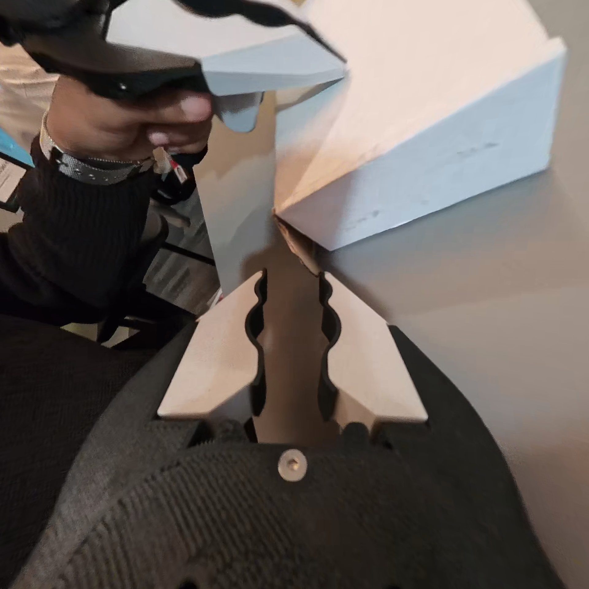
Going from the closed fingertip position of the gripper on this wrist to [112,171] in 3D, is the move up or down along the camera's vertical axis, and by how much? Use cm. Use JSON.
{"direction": "up", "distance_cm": 8.4}

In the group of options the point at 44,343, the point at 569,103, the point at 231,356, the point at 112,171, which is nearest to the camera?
the point at 231,356

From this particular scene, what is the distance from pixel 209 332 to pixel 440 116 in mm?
107

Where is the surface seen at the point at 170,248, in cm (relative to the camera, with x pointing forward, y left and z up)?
(104.6, 52.5, 19.3)

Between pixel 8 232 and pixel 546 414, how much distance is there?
1.485 ft

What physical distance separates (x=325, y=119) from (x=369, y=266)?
7.8 cm

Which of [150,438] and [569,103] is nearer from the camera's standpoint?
[150,438]

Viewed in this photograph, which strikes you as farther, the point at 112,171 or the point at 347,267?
the point at 112,171

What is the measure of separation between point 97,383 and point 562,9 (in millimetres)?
388

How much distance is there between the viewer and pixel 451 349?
109 mm

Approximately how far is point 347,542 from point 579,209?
133mm

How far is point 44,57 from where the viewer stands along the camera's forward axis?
0.103 m

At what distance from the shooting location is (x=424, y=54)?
9.2cm

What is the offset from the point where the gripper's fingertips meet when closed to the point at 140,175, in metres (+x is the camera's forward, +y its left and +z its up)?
(0.070, 0.139, 0.093)

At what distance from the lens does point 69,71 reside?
105 mm

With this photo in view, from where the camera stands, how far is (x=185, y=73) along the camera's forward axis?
0.348 feet

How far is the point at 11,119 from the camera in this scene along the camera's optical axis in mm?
802

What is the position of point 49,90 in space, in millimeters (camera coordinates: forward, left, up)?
(737, 732, 608)

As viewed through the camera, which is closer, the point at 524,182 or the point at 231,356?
the point at 231,356

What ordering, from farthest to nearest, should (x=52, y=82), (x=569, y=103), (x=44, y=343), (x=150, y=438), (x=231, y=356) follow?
(x=52, y=82) > (x=44, y=343) > (x=569, y=103) > (x=231, y=356) > (x=150, y=438)

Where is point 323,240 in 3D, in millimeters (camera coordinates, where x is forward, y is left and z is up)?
(149, -17, 33)

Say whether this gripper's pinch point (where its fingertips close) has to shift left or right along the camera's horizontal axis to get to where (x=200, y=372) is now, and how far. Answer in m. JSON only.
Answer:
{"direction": "left", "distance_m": 0.028}

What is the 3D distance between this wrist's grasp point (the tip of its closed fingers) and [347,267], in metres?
0.034

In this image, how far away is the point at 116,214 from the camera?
0.789 ft

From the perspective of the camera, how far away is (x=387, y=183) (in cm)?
10.8

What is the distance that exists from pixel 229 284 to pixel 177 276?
206.0cm

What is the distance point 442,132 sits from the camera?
0.282ft
